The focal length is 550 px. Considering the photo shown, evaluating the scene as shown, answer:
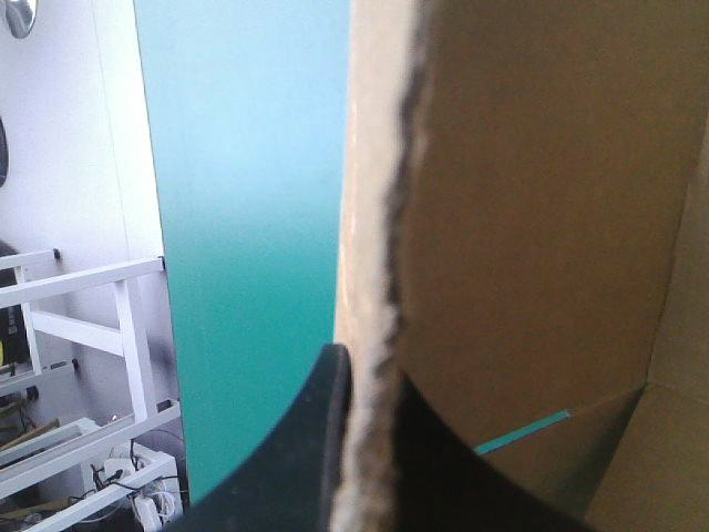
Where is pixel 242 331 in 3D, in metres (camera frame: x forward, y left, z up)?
(0.463, 0.091, -0.079)

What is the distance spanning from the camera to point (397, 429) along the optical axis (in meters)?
0.08

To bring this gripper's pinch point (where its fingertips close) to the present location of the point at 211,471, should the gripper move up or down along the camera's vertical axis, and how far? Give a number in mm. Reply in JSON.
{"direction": "down", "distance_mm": 194}

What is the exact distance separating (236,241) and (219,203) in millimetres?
35

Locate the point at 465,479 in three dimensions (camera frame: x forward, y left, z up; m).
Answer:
(0.069, -0.014, -0.030)

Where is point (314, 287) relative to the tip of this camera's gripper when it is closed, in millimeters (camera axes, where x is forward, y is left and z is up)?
(274, 28, -4)

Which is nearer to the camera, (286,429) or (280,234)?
(286,429)

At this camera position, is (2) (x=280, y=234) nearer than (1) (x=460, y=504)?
No

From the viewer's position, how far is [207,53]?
42.6 cm

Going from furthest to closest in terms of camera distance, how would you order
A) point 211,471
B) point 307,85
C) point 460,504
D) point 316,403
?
1. point 211,471
2. point 307,85
3. point 316,403
4. point 460,504

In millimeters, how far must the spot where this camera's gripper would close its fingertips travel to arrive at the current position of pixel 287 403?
338

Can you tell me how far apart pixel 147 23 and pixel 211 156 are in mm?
134

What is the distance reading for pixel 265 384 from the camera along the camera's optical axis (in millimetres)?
453

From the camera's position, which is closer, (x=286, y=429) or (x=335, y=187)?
(x=286, y=429)

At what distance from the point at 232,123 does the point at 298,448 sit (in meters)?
0.38

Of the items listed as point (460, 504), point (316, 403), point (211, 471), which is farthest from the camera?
point (211, 471)

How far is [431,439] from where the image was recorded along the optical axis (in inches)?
3.09

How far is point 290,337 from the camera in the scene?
42.2 cm

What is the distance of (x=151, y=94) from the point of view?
49.0cm

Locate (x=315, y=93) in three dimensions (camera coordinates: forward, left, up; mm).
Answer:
(360, 23, 95)

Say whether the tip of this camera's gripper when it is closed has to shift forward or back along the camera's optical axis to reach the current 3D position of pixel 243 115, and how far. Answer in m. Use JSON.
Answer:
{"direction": "forward", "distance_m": 0.293}

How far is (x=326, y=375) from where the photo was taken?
0.10 m

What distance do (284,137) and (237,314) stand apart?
16.1 centimetres

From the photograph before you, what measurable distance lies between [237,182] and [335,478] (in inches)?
14.96

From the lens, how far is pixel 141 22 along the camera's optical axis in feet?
1.57

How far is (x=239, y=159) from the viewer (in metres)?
0.43

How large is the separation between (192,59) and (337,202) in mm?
184
